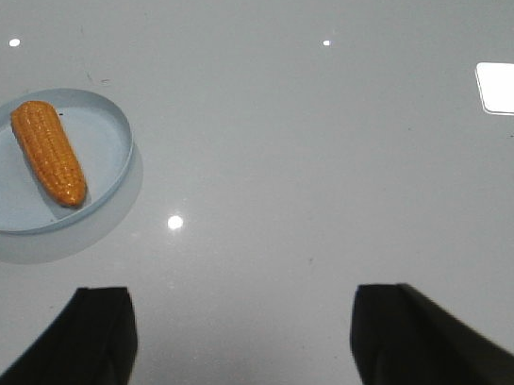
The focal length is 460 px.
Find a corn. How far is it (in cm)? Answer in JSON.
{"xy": [39, 131], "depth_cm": 45.2}
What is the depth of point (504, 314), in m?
0.365
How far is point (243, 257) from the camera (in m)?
0.407
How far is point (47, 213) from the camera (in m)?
0.447
